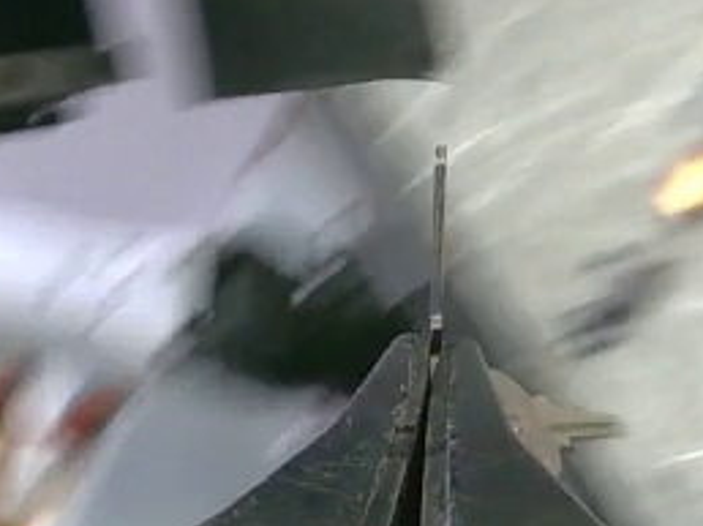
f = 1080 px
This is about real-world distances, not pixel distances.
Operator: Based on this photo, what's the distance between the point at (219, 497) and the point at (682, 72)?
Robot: 0.494 meters
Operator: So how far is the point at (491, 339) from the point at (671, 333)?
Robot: 0.135 meters
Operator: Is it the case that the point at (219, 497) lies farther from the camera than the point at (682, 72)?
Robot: yes
